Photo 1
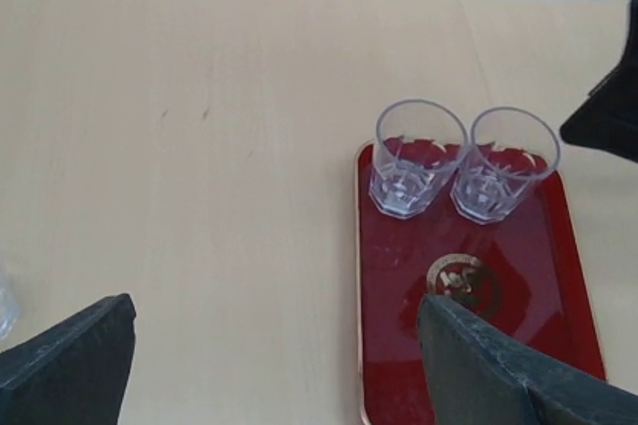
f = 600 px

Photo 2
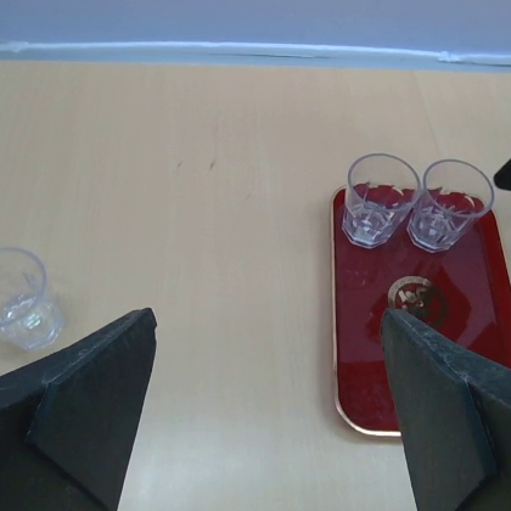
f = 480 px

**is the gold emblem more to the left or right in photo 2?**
right

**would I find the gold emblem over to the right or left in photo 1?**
right

